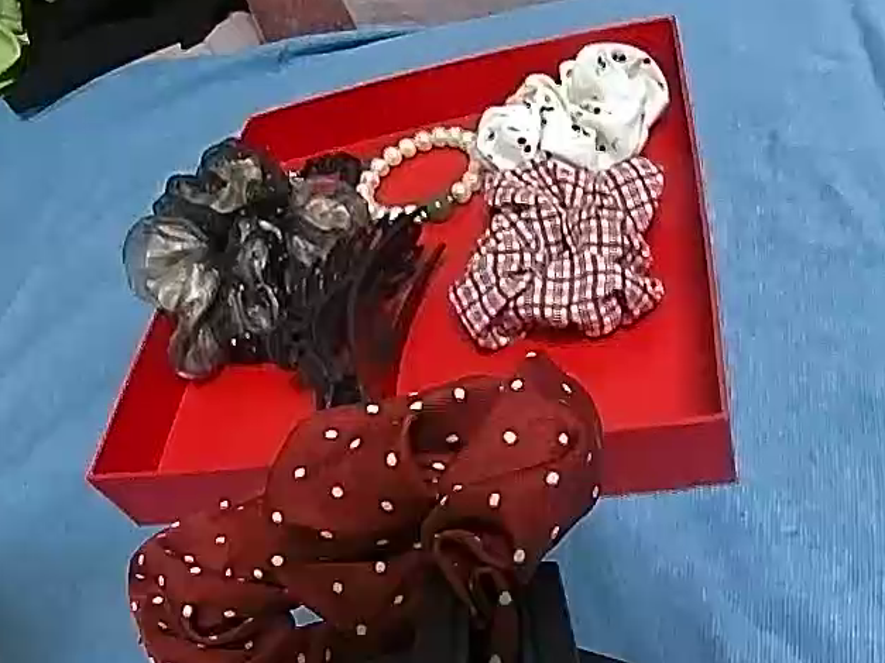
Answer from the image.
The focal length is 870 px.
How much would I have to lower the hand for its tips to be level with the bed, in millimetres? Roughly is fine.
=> 116 mm
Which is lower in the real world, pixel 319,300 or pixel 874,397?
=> pixel 874,397
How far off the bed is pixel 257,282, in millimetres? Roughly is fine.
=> 31 mm
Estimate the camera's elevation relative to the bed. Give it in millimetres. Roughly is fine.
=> 232 mm
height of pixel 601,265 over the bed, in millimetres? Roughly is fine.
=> 29 mm
